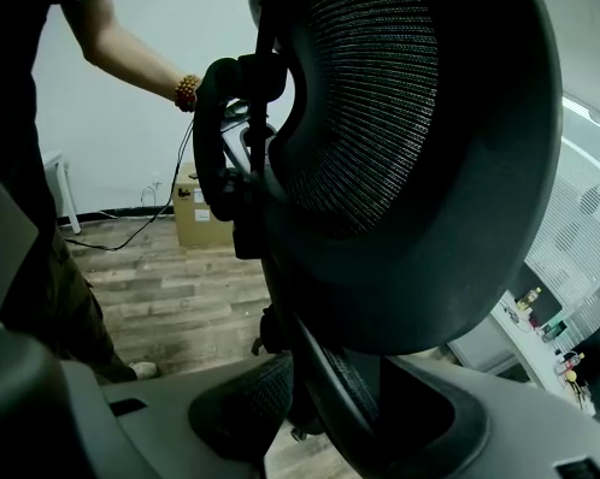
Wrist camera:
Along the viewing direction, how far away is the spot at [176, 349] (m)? Roughly 0.845 m.
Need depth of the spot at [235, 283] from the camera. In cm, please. Estimated at 131.3 cm.
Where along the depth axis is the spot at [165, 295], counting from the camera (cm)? The spot at [165, 295] sits about 109.2 cm away.
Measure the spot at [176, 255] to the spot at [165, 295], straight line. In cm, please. About 38.1 cm, straight-line.
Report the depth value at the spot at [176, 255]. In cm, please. It's 137.7 cm away.
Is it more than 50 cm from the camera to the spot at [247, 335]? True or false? true
